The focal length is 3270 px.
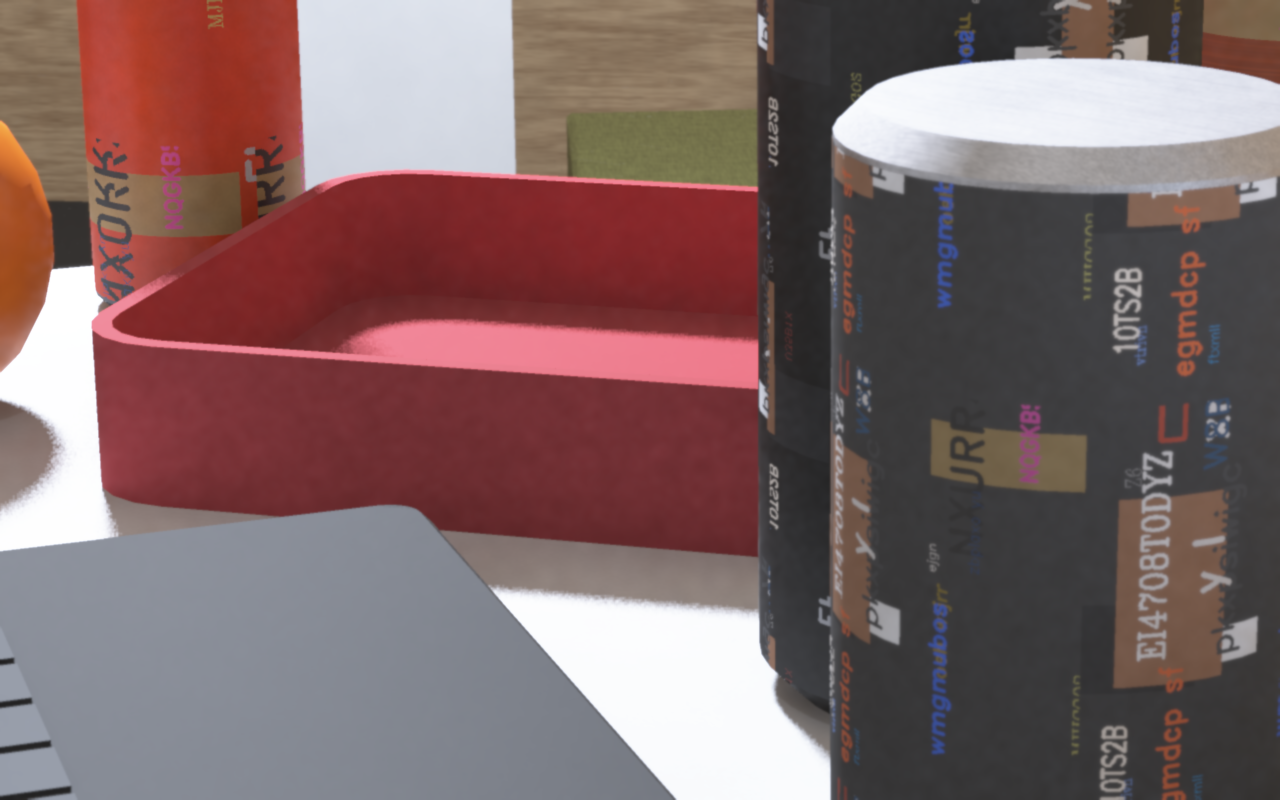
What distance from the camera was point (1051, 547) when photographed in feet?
1.368

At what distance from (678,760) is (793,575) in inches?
1.44

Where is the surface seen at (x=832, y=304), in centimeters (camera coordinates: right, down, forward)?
(2.6, -1.3, 44.2)

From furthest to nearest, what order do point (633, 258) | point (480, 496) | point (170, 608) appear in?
point (633, 258), point (480, 496), point (170, 608)

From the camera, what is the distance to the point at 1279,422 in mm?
421

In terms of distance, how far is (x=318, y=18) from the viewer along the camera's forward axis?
228.9 cm

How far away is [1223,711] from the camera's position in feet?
1.402

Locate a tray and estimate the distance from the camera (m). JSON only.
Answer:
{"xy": [455, 419], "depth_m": 0.636}

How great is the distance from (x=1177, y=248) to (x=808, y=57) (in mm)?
120

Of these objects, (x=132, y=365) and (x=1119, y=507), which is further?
(x=132, y=365)

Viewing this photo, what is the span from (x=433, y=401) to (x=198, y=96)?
0.552 feet

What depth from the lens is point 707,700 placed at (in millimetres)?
557

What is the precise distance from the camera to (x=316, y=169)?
232.0 cm

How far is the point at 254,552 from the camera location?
597 mm

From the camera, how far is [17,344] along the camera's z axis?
711 millimetres

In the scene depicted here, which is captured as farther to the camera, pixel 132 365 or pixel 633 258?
pixel 633 258

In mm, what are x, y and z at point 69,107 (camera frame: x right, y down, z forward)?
(-648, -332, 3710)

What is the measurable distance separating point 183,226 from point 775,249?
28.4 centimetres
